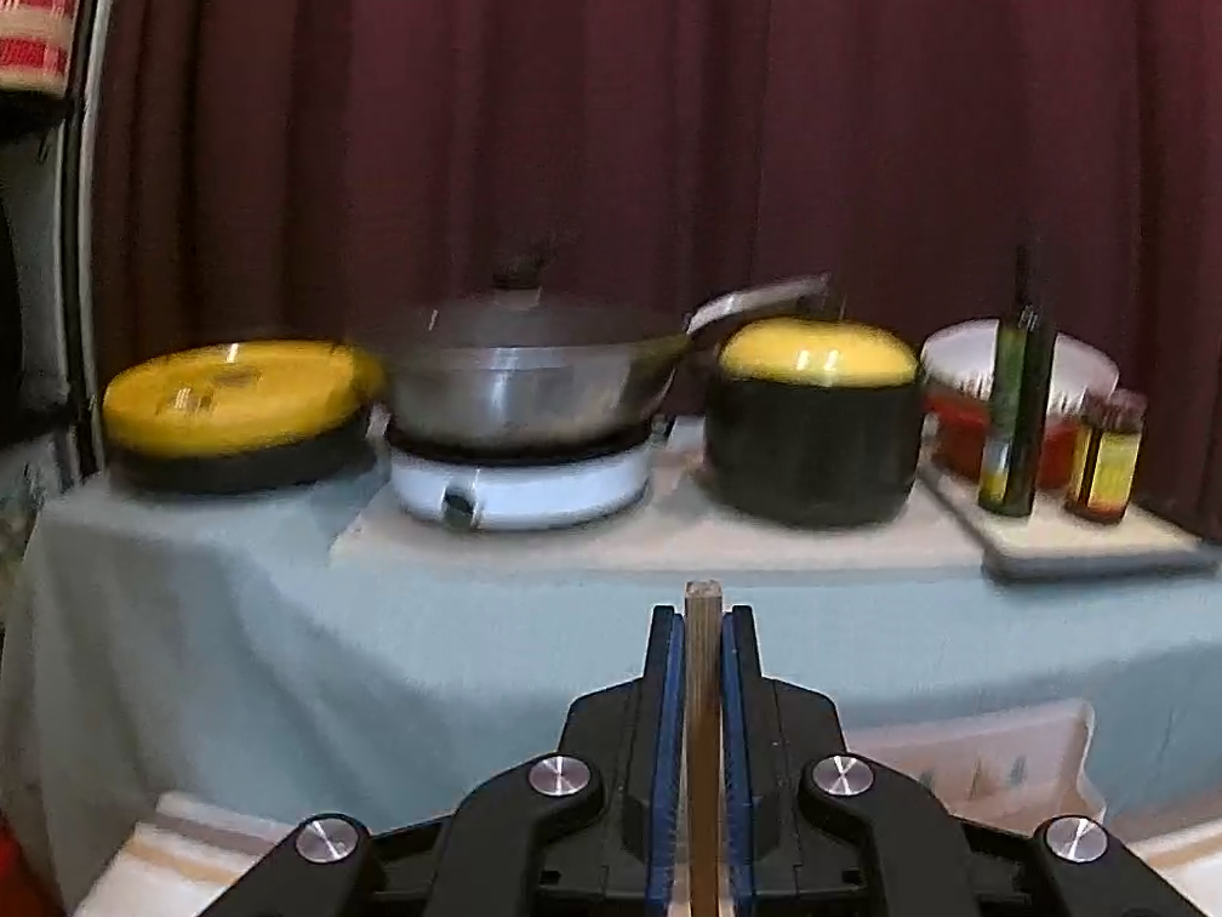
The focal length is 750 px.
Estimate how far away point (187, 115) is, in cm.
82.0
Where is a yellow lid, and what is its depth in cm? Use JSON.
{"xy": [774, 349], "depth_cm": 66.6}
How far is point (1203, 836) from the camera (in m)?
0.413
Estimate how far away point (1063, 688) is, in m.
0.539
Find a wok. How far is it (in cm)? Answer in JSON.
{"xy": [504, 371], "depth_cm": 56.3}
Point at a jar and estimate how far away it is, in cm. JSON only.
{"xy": [1111, 421], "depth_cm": 64.6}
